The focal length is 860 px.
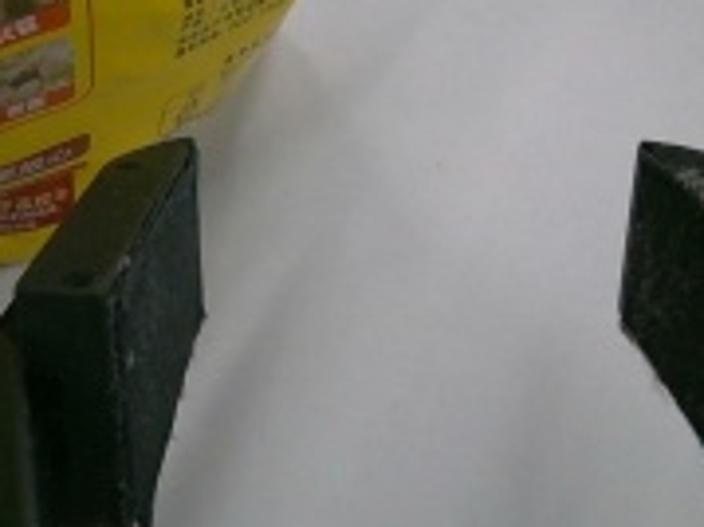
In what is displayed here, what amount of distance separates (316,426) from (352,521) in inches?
0.75

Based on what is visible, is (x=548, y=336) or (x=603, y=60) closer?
(x=548, y=336)

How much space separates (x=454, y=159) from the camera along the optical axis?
0.21m

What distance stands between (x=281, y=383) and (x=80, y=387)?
101 mm

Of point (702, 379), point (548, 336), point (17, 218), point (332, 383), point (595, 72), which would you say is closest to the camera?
point (702, 379)

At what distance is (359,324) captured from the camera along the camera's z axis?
0.18 metres

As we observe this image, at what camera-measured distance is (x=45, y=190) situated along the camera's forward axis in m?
0.15

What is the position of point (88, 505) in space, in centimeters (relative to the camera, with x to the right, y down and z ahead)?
(-2.4, 2.2, 7.9)

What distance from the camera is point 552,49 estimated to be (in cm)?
23.4

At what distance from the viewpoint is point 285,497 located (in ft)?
0.55

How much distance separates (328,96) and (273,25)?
5.7 centimetres

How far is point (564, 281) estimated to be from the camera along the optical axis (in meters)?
0.21

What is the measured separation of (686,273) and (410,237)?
0.11 meters

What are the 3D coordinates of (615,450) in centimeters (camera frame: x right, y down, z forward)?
(5.8, 4.1, 19.3)

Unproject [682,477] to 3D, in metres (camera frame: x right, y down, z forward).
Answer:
(0.073, 0.047, 0.195)

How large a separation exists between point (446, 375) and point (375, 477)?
2.8cm

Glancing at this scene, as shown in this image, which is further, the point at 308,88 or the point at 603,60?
the point at 603,60

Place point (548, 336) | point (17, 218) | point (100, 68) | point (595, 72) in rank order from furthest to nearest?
1. point (595, 72)
2. point (548, 336)
3. point (17, 218)
4. point (100, 68)

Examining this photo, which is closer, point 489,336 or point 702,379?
point 702,379

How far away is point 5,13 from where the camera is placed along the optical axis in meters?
0.10

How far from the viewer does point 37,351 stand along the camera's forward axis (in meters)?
0.07

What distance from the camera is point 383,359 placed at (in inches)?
7.24

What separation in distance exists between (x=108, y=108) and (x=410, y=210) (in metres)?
0.09
